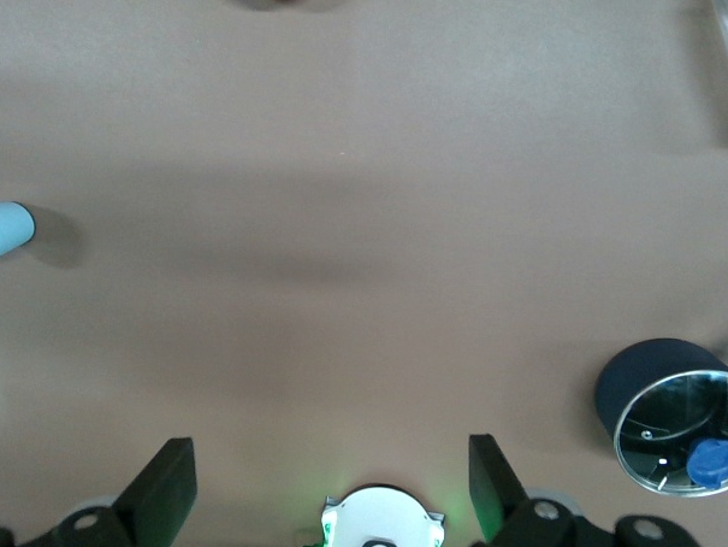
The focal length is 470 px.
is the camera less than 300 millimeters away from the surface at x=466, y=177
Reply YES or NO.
NO.
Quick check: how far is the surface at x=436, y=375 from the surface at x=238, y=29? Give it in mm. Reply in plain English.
The actual distance between the surface at x=436, y=375 and the surface at x=238, y=29 is close to 489 millimeters.
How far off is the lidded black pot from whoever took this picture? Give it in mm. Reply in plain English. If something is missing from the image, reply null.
The estimated depth of the lidded black pot from the camera is 589 millimeters.
